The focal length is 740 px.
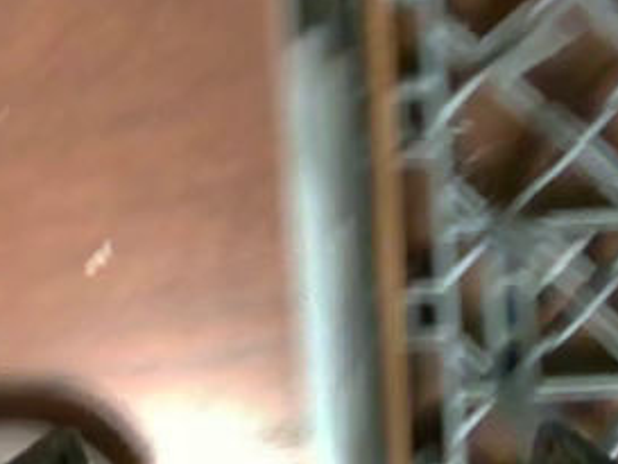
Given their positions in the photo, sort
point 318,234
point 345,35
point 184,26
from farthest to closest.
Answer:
1. point 184,26
2. point 345,35
3. point 318,234

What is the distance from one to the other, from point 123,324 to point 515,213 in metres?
0.14

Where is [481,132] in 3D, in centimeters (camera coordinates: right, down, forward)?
(5.8, -3.4, 25.1)

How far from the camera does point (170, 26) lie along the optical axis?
0.26 metres

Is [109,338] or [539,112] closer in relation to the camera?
[539,112]

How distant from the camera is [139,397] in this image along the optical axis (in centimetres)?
27.3

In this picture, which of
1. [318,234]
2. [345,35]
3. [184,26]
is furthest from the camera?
[184,26]

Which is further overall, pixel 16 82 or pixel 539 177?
pixel 16 82

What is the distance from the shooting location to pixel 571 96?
247mm

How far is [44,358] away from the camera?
27.4 cm

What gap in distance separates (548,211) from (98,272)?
16.1 cm

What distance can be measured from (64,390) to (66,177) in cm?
8.0

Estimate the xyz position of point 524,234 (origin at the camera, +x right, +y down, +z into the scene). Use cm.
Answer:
(7.1, 0.1, 24.4)

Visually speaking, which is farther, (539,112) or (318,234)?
(539,112)

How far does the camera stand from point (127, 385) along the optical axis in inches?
10.76

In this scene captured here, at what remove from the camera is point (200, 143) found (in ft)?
0.86

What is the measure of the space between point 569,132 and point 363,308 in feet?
0.30

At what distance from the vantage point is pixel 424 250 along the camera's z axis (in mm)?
252

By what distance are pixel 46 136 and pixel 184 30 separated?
6.4 centimetres

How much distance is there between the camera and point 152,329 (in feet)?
0.89

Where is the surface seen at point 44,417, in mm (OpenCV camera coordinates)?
(-100, 70, 276)

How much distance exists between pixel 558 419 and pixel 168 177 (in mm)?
161

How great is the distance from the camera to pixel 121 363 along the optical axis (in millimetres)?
273
